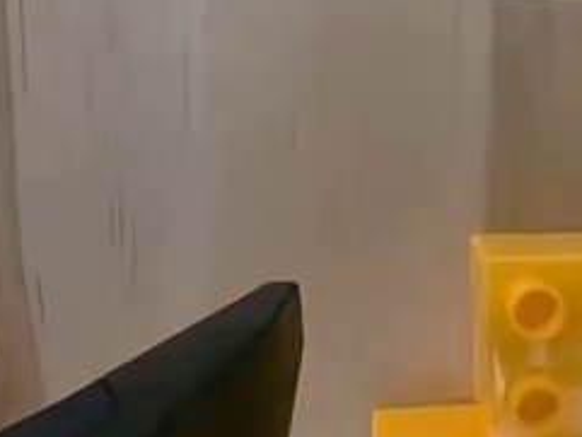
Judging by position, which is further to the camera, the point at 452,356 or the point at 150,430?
the point at 452,356

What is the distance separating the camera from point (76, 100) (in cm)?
14.5

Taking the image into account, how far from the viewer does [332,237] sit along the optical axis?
0.143m

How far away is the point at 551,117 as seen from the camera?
13.4cm

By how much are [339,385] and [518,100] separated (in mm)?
62

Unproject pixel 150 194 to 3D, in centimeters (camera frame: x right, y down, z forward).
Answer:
(-2.4, -0.4, 14.6)

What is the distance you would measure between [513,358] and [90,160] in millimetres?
81

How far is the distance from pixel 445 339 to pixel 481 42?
0.055 m

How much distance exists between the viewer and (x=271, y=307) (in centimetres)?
9.6

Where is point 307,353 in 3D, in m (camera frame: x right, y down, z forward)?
(0.004, 0.025, 0.148)

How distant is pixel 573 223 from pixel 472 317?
0.026 metres

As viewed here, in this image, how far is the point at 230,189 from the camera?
144 mm

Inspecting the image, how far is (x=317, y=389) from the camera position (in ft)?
0.488

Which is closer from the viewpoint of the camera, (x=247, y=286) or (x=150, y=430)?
(x=150, y=430)

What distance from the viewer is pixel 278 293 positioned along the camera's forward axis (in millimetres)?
103

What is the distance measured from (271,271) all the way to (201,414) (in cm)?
7.1

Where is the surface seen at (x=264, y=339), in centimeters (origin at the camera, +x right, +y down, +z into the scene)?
(-0.3, 1.3, 9.0)

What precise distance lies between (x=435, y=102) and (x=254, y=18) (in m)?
0.035

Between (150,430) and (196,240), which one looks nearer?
(150,430)

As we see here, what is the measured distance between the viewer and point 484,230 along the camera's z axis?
0.139 meters

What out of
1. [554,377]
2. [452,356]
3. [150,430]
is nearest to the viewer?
[150,430]

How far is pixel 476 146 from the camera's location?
0.137 metres

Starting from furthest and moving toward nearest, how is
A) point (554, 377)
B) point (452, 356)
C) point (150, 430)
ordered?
point (452, 356), point (554, 377), point (150, 430)
